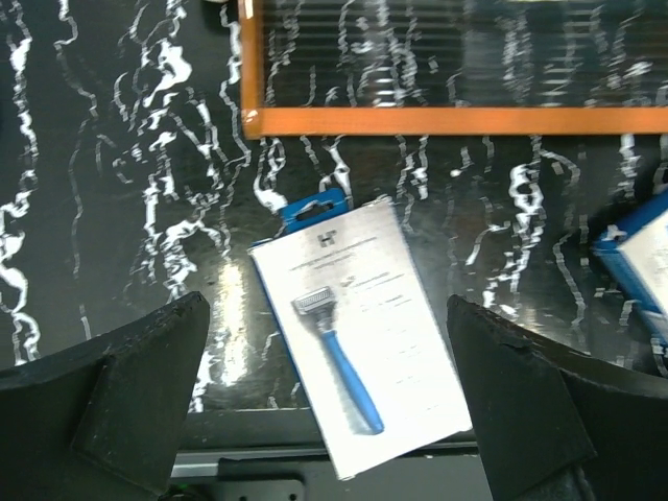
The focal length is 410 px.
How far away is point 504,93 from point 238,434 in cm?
37.0

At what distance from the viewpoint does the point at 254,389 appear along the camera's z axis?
33.7 cm

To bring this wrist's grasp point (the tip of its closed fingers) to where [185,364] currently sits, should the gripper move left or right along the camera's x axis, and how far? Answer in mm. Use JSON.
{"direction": "left", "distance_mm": 44}

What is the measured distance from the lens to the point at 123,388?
8.7cm

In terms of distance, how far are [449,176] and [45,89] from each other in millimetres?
346

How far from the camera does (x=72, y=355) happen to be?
3.39 inches

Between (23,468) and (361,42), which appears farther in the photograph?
(361,42)

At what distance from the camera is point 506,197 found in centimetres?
34.9

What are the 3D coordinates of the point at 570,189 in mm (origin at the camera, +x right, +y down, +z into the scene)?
(205, -57, 352)

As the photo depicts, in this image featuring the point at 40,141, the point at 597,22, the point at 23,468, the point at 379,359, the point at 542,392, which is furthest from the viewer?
the point at 597,22

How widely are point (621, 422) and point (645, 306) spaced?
1.134ft

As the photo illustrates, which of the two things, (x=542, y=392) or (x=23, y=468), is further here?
(x=542, y=392)

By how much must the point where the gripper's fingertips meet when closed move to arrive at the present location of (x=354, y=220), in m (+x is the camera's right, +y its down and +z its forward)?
(0.016, -0.045, 0.159)

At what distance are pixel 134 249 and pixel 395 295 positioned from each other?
216mm

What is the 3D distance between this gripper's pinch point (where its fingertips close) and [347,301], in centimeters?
15.7

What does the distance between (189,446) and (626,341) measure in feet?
1.274

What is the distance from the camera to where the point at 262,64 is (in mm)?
340

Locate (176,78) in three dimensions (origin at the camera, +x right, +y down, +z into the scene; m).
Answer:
(-0.133, -0.147, 0.339)

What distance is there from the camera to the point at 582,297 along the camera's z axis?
0.351 meters

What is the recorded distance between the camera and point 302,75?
0.342 meters

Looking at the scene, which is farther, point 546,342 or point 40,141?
point 40,141

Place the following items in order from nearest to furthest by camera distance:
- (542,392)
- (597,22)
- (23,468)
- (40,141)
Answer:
(23,468) → (542,392) → (40,141) → (597,22)

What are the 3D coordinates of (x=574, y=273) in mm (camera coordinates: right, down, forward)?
(208, 17, 351)

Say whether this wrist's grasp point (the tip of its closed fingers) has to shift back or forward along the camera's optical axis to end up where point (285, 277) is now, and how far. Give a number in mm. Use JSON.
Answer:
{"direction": "forward", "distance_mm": 156}

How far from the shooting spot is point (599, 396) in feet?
0.225

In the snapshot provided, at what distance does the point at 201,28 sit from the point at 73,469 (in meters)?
0.360

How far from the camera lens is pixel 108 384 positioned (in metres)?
0.080
